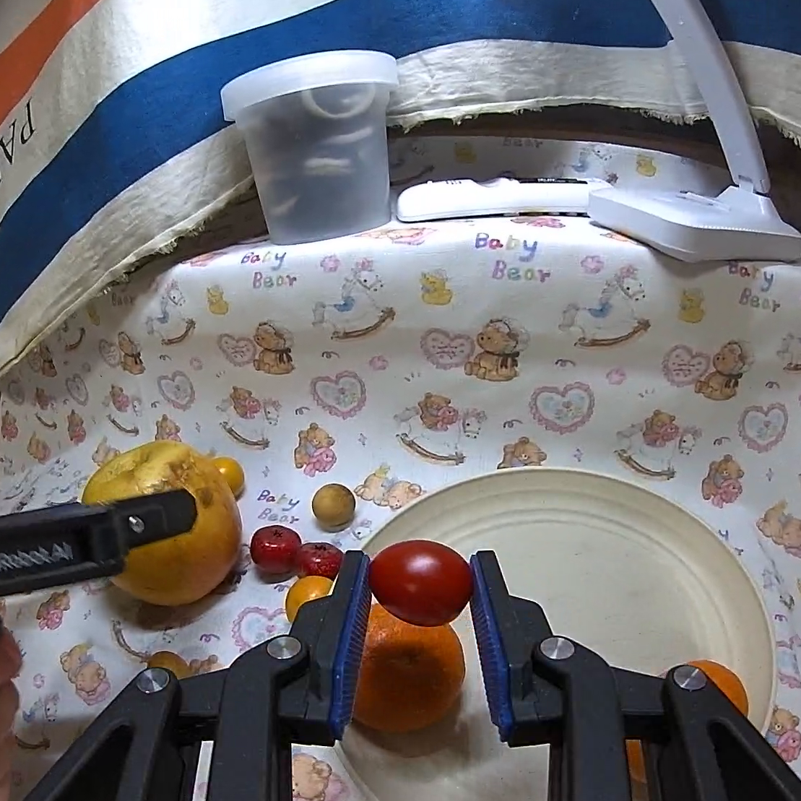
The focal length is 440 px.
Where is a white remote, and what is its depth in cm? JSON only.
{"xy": [492, 197], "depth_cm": 22.5}
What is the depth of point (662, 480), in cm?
24.3
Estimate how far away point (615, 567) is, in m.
0.20
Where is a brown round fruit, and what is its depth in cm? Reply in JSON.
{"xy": [334, 505], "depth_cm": 24.0}
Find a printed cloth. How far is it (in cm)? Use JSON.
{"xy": [565, 396], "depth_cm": 23.6}
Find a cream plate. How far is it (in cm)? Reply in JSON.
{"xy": [673, 562], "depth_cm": 19.5}
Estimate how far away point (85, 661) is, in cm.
17.1
